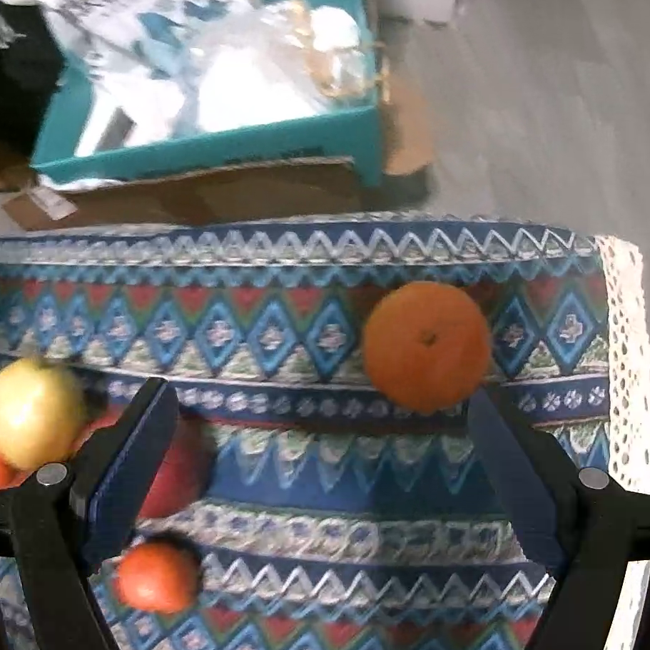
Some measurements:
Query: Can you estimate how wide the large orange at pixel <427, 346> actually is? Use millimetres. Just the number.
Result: 66
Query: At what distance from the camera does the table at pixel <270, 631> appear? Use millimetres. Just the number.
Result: 197
